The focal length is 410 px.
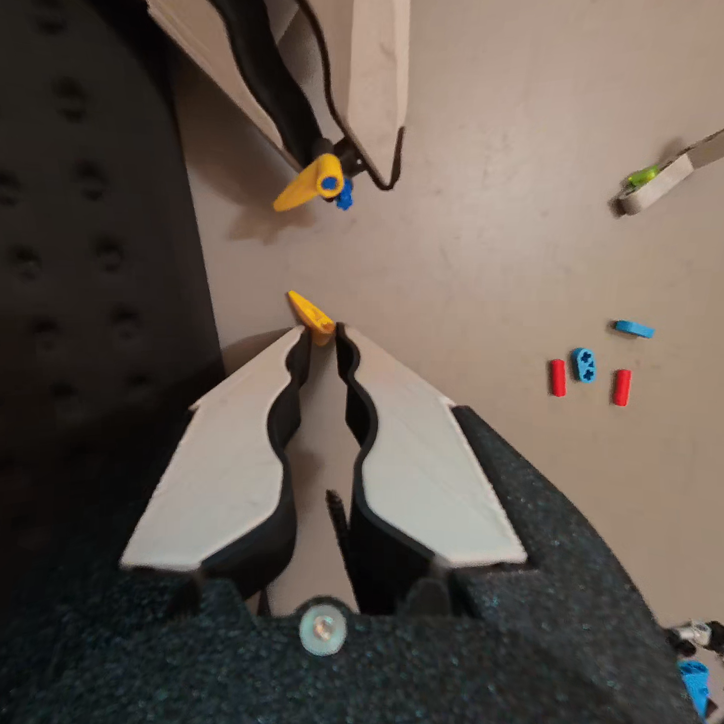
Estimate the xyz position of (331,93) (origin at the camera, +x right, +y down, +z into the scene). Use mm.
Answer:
(-8, -63, 96)

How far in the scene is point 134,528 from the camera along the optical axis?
65mm

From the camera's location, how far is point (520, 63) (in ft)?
0.51

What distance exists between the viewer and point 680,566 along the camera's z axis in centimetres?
21.8

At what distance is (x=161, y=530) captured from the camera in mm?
65

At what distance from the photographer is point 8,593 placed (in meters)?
0.13

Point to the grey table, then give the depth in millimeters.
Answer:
(499,253), 167 millimeters

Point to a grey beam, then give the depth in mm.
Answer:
[707, 154], 164 mm

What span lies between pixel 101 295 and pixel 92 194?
0.097 feet

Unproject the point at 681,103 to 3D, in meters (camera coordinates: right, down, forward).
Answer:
(0.122, -0.100, 0.170)

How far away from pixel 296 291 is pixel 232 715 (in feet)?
0.42

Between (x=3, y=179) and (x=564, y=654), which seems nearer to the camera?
(x=564, y=654)

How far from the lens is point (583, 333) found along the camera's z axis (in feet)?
0.60

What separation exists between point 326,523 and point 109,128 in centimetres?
16.2

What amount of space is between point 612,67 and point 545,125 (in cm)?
3.2

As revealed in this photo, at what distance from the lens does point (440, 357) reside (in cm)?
17.1

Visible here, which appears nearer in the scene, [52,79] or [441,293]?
[52,79]

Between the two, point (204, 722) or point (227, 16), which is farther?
point (227, 16)

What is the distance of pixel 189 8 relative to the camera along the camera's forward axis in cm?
9.4
